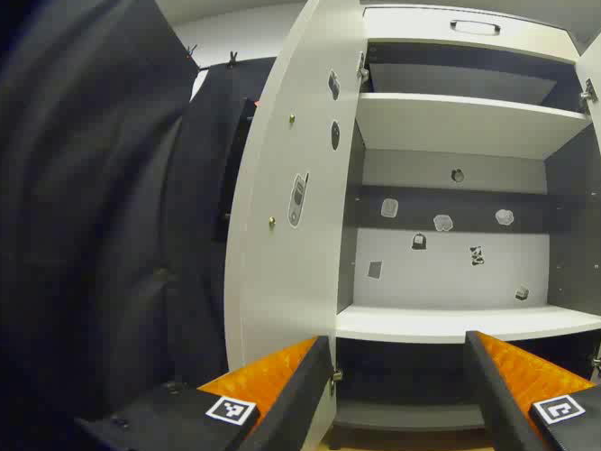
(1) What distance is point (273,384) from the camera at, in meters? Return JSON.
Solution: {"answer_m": 0.108}
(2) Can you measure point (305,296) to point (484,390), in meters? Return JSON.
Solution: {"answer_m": 0.239}
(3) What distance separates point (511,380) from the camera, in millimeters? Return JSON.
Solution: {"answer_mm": 76}
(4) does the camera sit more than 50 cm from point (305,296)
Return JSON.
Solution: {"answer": false}
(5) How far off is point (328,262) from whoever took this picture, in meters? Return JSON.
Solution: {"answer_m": 0.399}
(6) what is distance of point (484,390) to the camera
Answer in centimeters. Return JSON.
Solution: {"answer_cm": 8.4}
